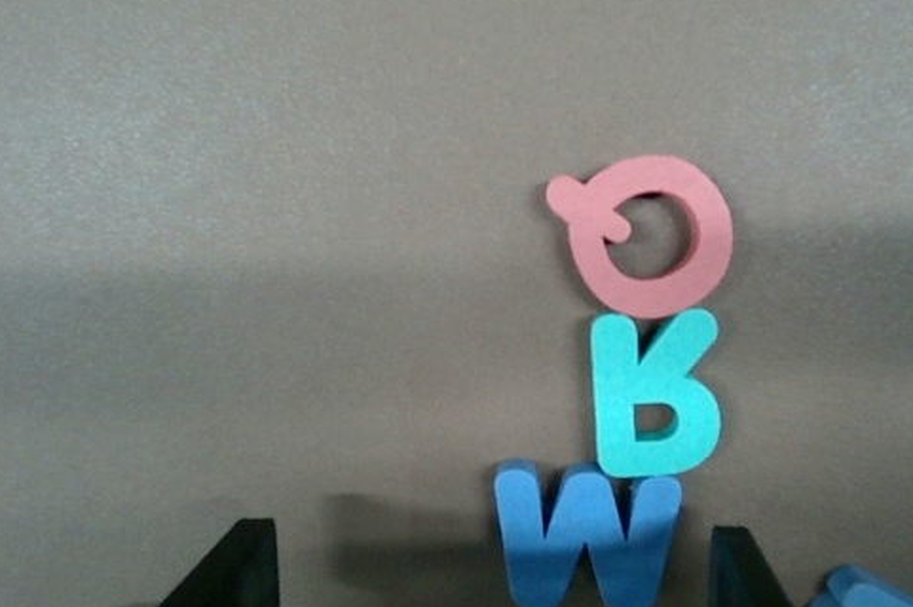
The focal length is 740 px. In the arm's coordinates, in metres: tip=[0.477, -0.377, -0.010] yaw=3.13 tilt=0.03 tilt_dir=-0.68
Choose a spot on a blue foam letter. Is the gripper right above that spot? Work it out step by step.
Blue foam letter: pixel (541, 558)
Spot straight below the gripper: (495, 561)
Gap right in the image ≈ 0.011 m
Gap up in the image ≈ 0.006 m
Image right, in the arm's axes = (cos(yaw), sin(yaw)) = (cos(3.13), sin(3.13)) = (-1.000, 0.012)
Image up, in the arm's axes = (-sin(yaw), cos(yaw)) = (-0.012, -1.000)
Move = gap right × image right + gap up × image up = 0.011 × (-1.000, 0.012) + 0.006 × (-0.012, -1.000) = (-0.011, -0.006) m
New position = tip + move = (0.477, -0.377) + (-0.011, -0.006) = (0.466, -0.383) m
Distance to move = √((-0.011)² + (-0.006)²) = 0.013 m
Lined up (within 0.02 m)? 0.013 < 0.02, so yes
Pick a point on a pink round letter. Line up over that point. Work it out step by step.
Pink round letter: pixel (587, 203)
Spot straight below the gripper: (495, 561)
Gap right in the image ≈ 0.021 m
Gap up in the image ≈ 0.078 m
Image right, in the arm's axes = (cos(yaw), sin(yaw)) = (cos(3.13), sin(3.13)) = (-1.000, 0.012)
Image up, in the arm's axes = (-sin(yaw), cos(yaw)) = (-0.012, -1.000)
Move = gap right × image right + gap up × image up = 0.021 × (-1.000, 0.012) + 0.078 × (-0.012, -1.000) = (-0.022, -0.078) m
New position = tip + move = (0.477, -0.377) + (-0.022, -0.078) = (0.455, -0.455) m
Distance to move = √((-0.022)² + (-0.078)²) = 0.081 m
Lined up already (within 0.02 m)? 0.081 ≥ 0.02, so no
